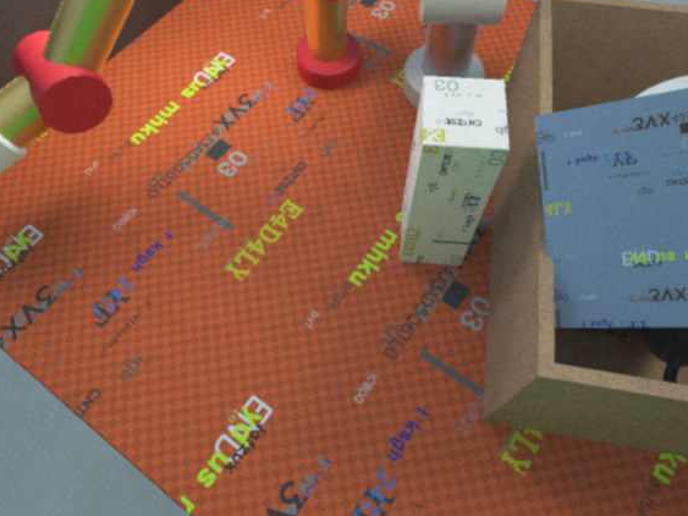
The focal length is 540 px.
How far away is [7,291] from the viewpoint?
584mm

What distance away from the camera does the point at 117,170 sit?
65.5 centimetres

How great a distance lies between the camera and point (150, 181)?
648mm

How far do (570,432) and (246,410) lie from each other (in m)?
0.305

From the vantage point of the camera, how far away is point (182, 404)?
530mm

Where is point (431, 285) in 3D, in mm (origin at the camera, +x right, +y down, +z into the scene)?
(95, 30, 585)

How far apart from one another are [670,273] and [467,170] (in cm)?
16.2

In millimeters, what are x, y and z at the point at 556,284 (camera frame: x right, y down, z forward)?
(160, 20, 408)

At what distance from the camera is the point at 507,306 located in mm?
488

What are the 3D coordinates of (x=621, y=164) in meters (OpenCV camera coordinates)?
(0.197, -0.067, 0.383)

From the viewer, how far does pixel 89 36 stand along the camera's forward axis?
463mm

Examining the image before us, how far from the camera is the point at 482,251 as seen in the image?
603 millimetres

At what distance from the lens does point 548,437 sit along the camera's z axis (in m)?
0.515

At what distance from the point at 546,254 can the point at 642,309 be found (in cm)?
7.4

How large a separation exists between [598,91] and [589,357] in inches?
12.38

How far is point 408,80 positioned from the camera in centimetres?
67.6
